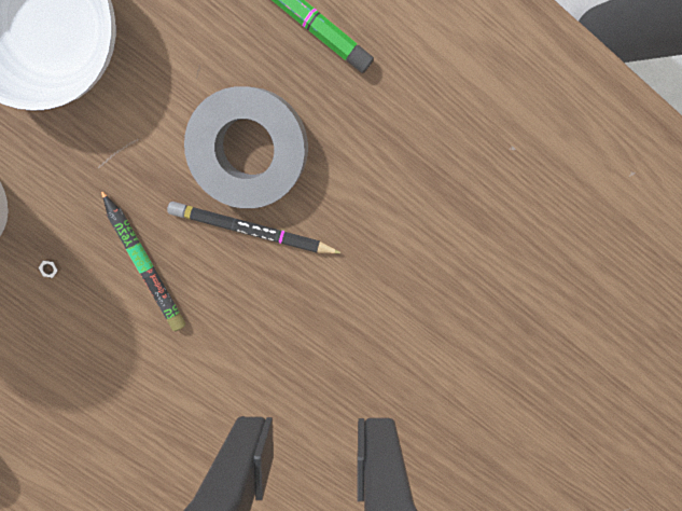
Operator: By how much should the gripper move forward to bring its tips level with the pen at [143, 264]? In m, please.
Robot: 0.207 metres
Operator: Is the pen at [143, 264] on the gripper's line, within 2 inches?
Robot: no
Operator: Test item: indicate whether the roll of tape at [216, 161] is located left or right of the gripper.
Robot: left
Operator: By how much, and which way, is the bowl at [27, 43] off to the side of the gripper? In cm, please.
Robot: 16.9 centimetres to the left
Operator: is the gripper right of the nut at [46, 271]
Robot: yes
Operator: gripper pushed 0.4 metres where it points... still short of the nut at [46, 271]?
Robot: no
